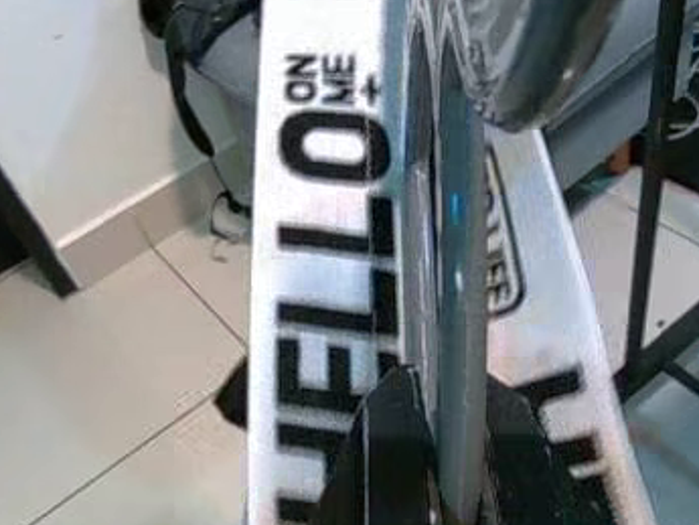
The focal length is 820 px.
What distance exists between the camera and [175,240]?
1349 mm

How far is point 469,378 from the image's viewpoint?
0.073 meters

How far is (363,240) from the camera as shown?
124 millimetres

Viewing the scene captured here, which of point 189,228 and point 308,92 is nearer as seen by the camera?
point 308,92

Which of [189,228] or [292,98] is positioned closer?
[292,98]

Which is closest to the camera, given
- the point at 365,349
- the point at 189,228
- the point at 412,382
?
the point at 412,382

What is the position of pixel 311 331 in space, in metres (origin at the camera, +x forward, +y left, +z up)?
(0.118, 0.006, -0.010)

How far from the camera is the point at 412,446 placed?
0.244 ft

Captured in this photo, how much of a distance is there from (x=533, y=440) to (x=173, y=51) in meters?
1.090

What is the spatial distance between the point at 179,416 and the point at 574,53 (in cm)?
108.1

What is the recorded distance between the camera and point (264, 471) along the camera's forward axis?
109mm

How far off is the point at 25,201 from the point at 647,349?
91.6 centimetres

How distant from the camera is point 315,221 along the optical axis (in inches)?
4.99

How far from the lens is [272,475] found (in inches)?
4.28

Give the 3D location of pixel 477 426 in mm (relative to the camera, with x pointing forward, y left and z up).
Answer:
(73, -11, -15)

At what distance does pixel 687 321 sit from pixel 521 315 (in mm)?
825

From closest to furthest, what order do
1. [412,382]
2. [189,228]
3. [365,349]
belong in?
[412,382] → [365,349] → [189,228]

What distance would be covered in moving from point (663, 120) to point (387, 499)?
0.661m

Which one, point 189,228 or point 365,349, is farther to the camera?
point 189,228

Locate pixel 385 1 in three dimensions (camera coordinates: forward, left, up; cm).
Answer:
(14.2, -0.6, 4.5)

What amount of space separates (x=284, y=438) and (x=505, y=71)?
0.064 metres

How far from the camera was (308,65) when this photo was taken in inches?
5.55

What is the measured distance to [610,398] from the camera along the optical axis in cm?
10.8
